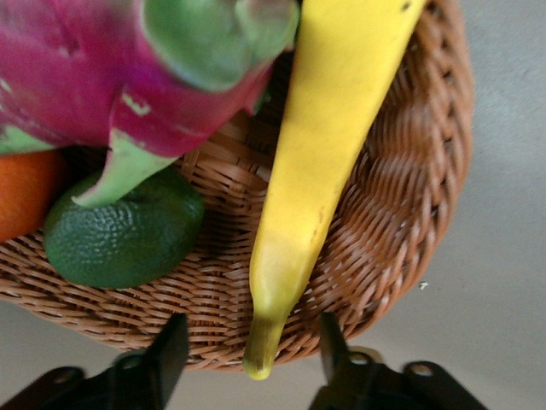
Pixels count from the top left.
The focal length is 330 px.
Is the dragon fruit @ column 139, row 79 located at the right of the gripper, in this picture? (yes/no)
No
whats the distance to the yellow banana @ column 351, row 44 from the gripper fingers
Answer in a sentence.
From the fingertips, the distance to the yellow banana @ column 351, row 44 comes to 0.131 meters.
